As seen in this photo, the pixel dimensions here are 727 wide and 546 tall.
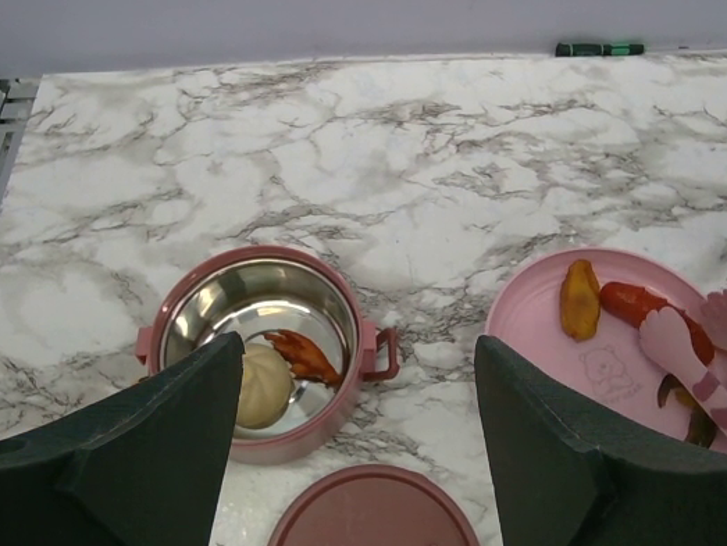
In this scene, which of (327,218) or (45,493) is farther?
(327,218)

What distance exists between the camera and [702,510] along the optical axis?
0.046 metres

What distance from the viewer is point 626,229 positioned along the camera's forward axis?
0.486 m

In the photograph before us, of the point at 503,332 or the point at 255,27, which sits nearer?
the point at 503,332

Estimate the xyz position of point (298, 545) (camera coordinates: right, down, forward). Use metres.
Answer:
(-0.044, 0.182, 0.362)

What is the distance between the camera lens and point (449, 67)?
0.589 meters

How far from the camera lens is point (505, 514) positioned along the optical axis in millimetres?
115

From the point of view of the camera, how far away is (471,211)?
0.497 m

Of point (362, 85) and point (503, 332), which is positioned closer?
point (503, 332)

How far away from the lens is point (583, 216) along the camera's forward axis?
49.3cm

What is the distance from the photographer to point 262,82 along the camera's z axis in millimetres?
580

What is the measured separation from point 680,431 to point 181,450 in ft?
1.335

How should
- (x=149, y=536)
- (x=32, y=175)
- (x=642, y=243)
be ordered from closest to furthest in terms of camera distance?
(x=149, y=536)
(x=642, y=243)
(x=32, y=175)

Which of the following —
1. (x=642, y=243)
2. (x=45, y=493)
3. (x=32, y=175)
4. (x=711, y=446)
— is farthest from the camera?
(x=32, y=175)

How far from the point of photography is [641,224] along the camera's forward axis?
48.8 cm

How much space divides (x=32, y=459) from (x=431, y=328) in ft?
1.268

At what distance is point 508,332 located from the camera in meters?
0.436

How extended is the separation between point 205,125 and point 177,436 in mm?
499

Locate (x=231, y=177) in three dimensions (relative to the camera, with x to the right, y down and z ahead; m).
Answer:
(-0.124, -0.090, 0.519)

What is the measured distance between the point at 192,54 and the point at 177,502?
1.904 ft

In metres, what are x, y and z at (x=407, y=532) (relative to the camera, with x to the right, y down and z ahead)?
(0.030, 0.175, 0.362)

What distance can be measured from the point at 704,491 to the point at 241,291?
0.394m

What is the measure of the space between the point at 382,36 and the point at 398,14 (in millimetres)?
30
